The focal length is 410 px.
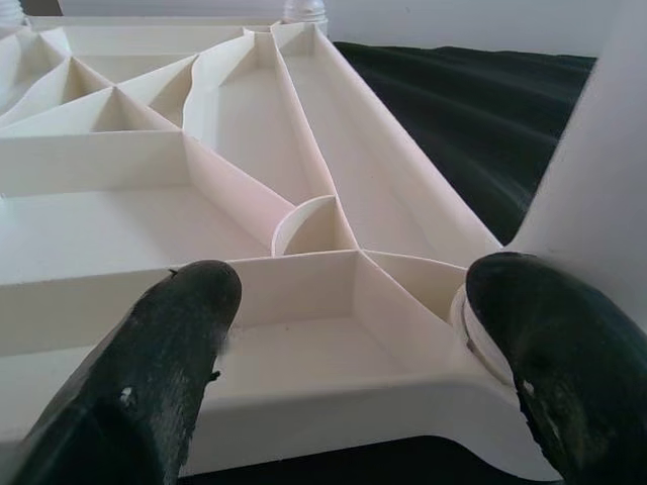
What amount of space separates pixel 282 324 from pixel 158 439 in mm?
68

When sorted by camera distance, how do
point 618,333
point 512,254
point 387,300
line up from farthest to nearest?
point 387,300 > point 512,254 > point 618,333

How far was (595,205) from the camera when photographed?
78 mm

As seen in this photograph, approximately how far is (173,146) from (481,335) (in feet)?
0.510

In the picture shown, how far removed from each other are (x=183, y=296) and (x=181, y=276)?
11 millimetres

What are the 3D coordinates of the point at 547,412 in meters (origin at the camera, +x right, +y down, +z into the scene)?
(0.038, 0.030, 0.069)

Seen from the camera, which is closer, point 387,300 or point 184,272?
point 184,272

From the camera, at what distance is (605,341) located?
65mm

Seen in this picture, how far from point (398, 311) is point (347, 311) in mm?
20

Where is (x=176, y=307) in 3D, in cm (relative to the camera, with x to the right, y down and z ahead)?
(-2.6, 1.3, 7.3)

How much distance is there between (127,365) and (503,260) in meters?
0.075

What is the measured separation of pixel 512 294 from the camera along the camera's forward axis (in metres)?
0.082

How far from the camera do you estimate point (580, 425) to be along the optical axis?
6.2cm

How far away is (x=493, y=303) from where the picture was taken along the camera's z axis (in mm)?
86

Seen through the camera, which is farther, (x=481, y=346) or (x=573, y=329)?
(x=481, y=346)

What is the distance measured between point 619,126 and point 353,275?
0.269ft

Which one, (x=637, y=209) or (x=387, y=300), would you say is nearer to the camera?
(x=637, y=209)

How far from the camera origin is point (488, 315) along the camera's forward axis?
89mm

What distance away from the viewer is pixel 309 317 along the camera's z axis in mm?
134

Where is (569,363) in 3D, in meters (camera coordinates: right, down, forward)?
(0.040, 0.021, 0.066)

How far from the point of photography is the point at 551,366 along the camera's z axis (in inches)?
2.71

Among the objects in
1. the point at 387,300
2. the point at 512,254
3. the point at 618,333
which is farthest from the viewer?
the point at 387,300

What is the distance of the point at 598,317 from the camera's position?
0.069 meters
